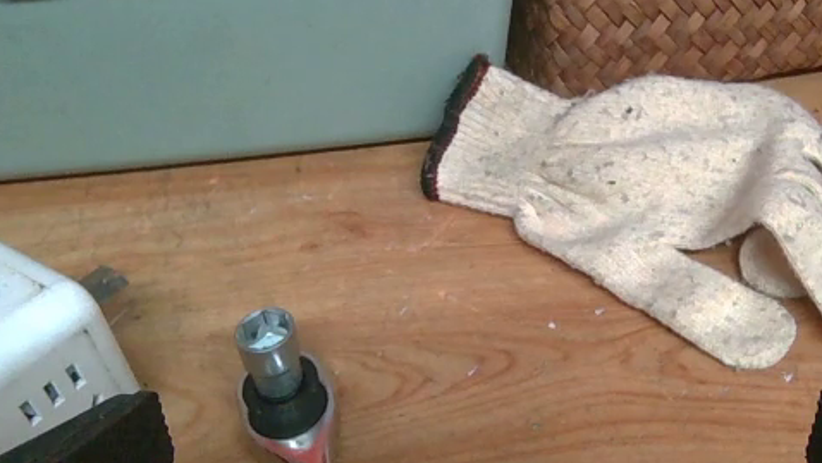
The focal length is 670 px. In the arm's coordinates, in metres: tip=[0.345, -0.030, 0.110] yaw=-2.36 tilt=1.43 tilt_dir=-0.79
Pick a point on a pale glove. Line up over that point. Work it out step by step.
Pale glove: pixel (652, 169)
Going straight down, the gripper lands: below the picture
Error right in the picture ≈ 0.064 m
Error up in the picture ≈ 0.169 m
Picture right, in the arm's axes = (cos(yaw), sin(yaw)) = (cos(-2.36), sin(-2.36)) = (-0.710, -0.704)
Picture up, in the arm's axes = (-sin(yaw), cos(yaw)) = (0.704, -0.710)
Move = error right × picture right + error up × picture up = 0.064 × (-0.710, -0.704) + 0.169 × (0.704, -0.710) = (0.074, -0.165) m
Goal = tip + move = (0.345, -0.030) + (0.074, -0.165) = (0.419, -0.195) m
Length of the move = √(0.074² + (-0.165)²) = 0.181 m
Lined up already (within 0.02 m)? 0.181 ≥ 0.02, so no
